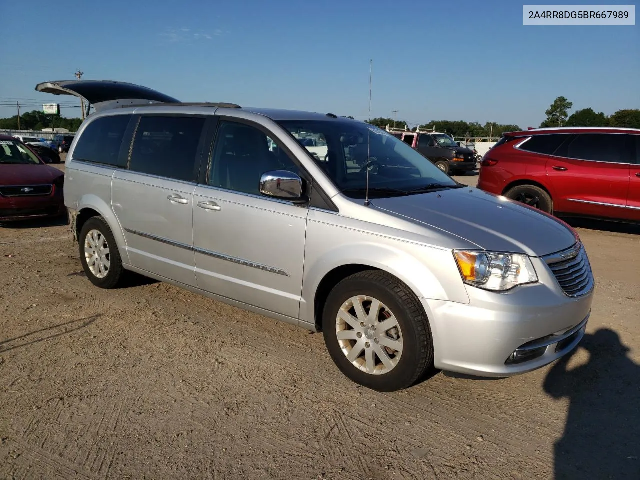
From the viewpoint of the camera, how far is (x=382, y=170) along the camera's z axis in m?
4.05

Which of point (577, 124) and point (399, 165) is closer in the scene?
point (399, 165)

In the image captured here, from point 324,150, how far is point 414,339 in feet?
5.29

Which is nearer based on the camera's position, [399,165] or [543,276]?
[543,276]

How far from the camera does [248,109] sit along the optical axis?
427cm

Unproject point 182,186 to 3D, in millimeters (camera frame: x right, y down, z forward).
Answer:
(-1127, -436, 4270)

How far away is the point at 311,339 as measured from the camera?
419 centimetres

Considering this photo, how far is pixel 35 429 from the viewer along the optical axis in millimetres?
2908

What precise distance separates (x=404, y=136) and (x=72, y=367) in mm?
19490

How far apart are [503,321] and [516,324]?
3.3 inches

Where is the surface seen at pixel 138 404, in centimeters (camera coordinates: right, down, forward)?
(-110, 100, 317)

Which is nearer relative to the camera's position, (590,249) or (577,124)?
(590,249)

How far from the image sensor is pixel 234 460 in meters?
2.67

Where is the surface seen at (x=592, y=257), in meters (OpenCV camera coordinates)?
(3.61, 0.23, 6.90)

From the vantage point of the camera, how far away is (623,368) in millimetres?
3738

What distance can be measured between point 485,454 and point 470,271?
98cm

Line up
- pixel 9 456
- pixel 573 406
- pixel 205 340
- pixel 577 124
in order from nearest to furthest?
pixel 9 456 → pixel 573 406 → pixel 205 340 → pixel 577 124

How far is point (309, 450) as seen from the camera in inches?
109

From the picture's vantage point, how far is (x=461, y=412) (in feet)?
10.4

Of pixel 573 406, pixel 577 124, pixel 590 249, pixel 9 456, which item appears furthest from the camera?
pixel 577 124

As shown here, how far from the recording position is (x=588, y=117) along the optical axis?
5078 cm

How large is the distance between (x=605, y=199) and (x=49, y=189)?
896 centimetres

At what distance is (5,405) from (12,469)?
0.70 meters
